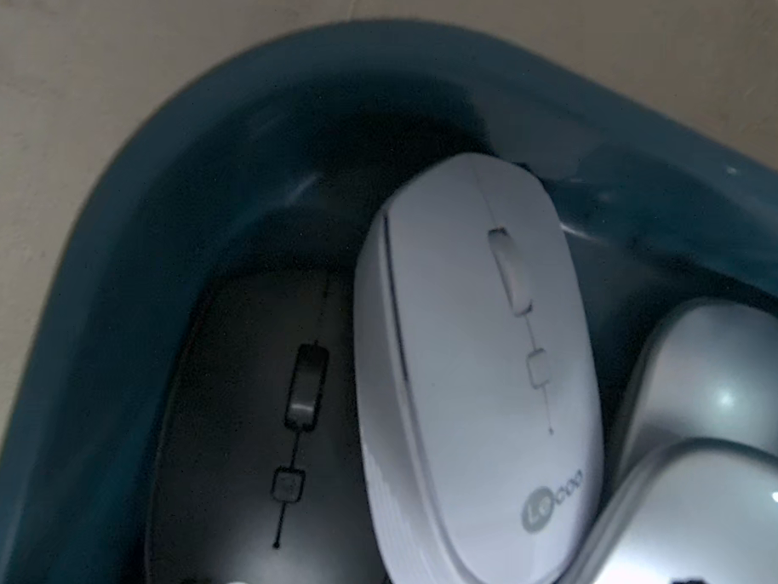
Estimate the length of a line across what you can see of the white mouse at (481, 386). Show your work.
True size: about 5.1 cm
Edge pixels: (356, 400), (594, 374)
Apparent size = sqrt((594 - 356)^2 + (400 - 374)^2) = 239 px
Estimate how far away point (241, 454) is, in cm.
12.1
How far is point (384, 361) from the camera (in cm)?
10.5
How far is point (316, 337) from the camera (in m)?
0.126
